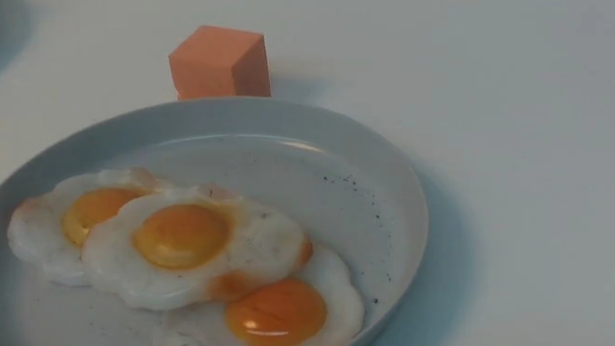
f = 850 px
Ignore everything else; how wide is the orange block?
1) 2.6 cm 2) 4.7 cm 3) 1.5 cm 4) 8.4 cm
2) 4.7 cm
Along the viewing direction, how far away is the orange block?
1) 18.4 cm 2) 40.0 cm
2) 40.0 cm
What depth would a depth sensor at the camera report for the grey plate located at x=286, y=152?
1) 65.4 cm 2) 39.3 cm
2) 39.3 cm
